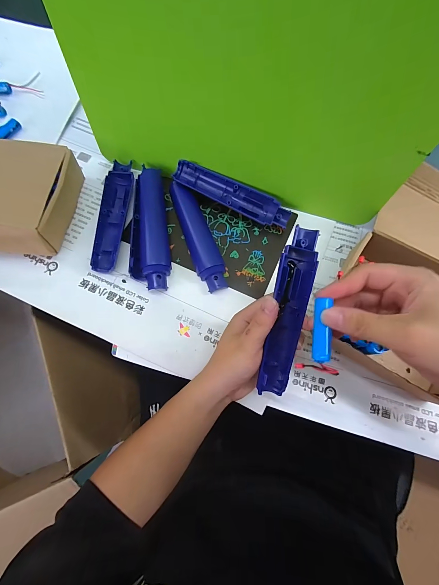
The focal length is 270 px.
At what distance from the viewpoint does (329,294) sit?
0.220 meters

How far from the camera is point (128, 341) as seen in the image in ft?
1.090

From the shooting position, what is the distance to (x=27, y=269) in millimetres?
349

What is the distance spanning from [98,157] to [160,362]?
1.060 feet

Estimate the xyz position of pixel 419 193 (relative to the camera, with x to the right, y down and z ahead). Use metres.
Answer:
(0.296, -0.147, 0.396)

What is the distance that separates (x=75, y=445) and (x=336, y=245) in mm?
504

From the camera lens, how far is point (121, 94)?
0.334 metres

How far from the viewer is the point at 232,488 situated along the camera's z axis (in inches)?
14.87

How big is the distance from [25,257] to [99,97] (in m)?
0.224

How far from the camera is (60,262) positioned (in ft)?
1.171

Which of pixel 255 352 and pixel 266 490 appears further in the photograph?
pixel 266 490

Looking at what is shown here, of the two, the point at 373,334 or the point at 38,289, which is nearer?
the point at 373,334

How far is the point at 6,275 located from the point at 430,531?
95.3cm

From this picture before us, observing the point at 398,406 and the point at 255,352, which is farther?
the point at 398,406

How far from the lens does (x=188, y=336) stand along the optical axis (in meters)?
0.333

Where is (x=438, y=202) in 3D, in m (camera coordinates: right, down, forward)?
(0.324, -0.133, 0.395)

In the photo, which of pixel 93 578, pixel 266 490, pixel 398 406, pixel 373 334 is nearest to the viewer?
pixel 373 334

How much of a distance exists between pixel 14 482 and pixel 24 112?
76.0cm

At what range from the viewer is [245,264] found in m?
0.365

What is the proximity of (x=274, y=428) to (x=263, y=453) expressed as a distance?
0.128 ft

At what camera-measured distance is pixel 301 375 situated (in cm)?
32.4

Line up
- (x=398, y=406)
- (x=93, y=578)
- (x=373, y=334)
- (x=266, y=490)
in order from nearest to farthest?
(x=373, y=334), (x=93, y=578), (x=398, y=406), (x=266, y=490)

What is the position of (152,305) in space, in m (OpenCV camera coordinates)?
(-0.086, 0.017, 0.343)
